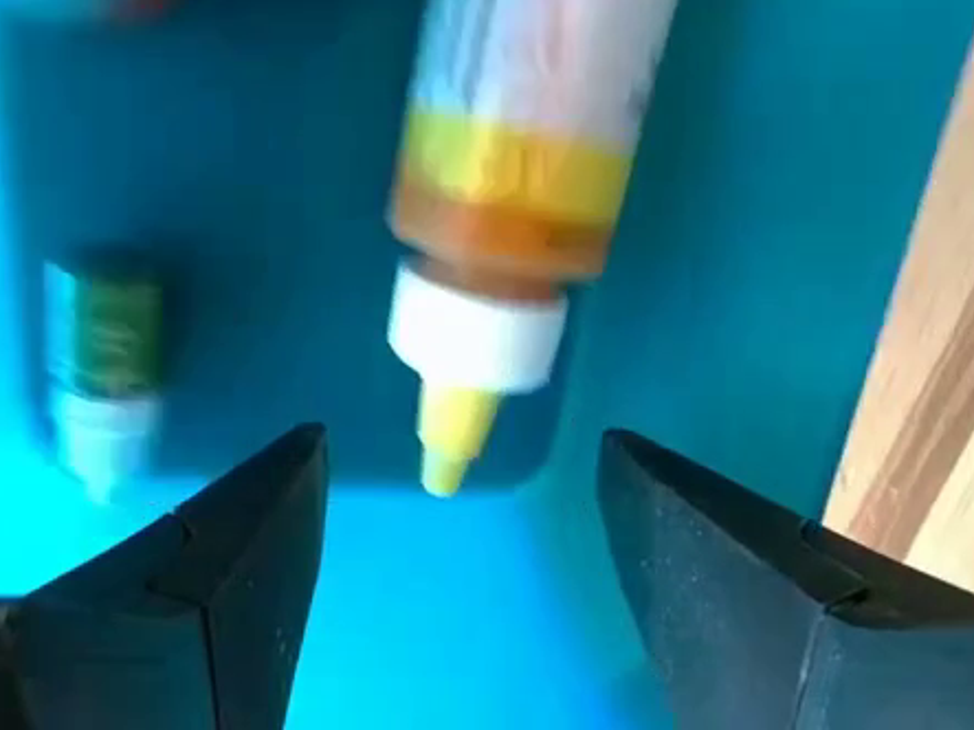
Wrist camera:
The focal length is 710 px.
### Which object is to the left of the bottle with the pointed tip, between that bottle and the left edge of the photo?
A small green container with a pale cap

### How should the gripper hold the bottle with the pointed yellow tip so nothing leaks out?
Grip its body gently, without squeezing

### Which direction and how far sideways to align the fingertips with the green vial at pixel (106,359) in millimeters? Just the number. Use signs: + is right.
-61

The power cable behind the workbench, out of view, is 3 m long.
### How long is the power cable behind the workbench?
The power cable is 3 m long.

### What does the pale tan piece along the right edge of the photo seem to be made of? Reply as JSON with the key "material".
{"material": "wood"}

